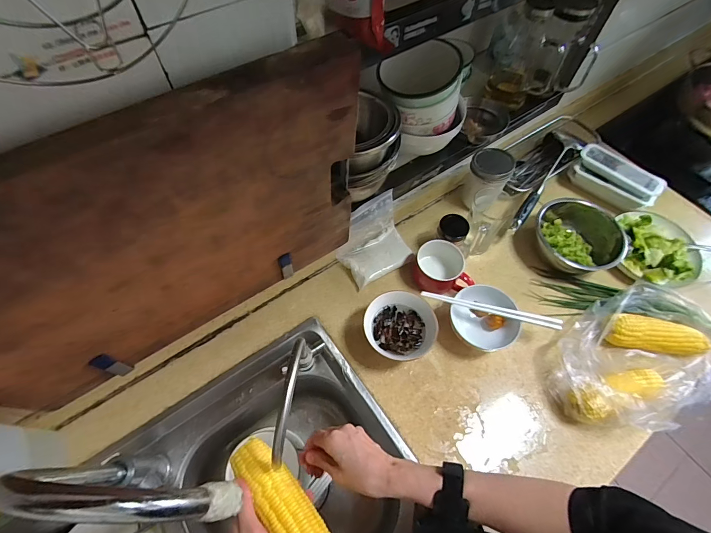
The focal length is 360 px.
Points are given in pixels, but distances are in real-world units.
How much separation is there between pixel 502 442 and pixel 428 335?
0.673ft

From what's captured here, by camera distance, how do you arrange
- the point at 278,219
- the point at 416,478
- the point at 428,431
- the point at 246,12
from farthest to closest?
the point at 428,431 → the point at 278,219 → the point at 416,478 → the point at 246,12

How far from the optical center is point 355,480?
0.407 m

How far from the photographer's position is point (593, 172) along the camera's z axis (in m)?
0.802

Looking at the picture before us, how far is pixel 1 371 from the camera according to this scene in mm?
372

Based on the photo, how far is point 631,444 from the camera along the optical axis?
0.590 meters

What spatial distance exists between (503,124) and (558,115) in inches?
9.14

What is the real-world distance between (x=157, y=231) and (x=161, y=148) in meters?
0.102

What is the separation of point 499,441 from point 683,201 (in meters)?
0.747

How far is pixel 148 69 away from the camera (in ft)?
0.985

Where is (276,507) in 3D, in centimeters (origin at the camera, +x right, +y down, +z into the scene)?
(-9.0, 27.4, 40.8)

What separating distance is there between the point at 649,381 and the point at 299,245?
1.987ft

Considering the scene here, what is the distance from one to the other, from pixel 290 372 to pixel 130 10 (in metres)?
0.345

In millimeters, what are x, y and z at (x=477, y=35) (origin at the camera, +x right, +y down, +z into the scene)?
(287, -545, 845)

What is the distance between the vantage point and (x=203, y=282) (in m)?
0.472

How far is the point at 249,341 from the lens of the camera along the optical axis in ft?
2.165

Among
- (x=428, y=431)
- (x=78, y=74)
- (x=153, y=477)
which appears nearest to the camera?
(x=78, y=74)

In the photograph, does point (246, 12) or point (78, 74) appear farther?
point (246, 12)

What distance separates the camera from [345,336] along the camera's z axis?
0.672m

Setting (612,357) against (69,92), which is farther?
(612,357)

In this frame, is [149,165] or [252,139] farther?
[252,139]

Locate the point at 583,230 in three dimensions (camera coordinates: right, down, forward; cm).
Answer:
(48.6, -7.6, 76.6)

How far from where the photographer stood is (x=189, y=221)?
1.213 feet
